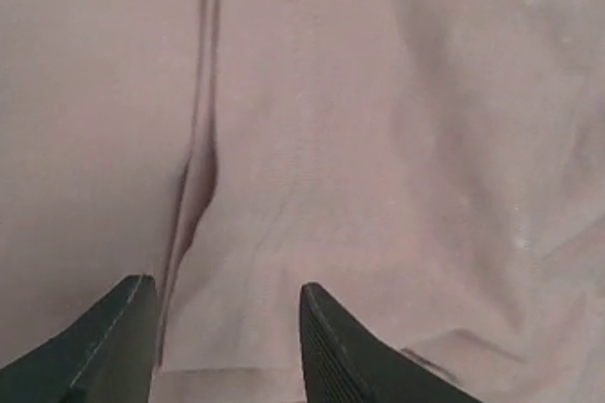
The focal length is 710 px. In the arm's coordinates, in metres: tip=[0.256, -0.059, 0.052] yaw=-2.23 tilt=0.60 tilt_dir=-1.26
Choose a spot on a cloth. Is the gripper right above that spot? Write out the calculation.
Cloth: at (441, 44)
Spot straight below the gripper: (176, 235)
Error right in the picture ≈ 0.073 m
Error up in the picture ≈ 0.043 m
Picture right, in the arm's axes = (cos(yaw), sin(yaw)) = (cos(-2.23), sin(-2.23)) = (-0.612, -0.790)
Picture up, in the arm's axes = (-sin(yaw), cos(yaw)) = (0.790, -0.612)
Move = error right × picture right + error up × picture up = 0.073 × (-0.612, -0.790) + 0.043 × (0.790, -0.612) = (-0.011, -0.084) m
Goal = tip + move = (0.256, -0.059) + (-0.011, -0.084) = (0.245, -0.143) m
Length of the move = √((-0.011)² + (-0.084)²) = 0.085 m
Lined up (within 0.02 m)? 0.085 ≥ 0.02, so no
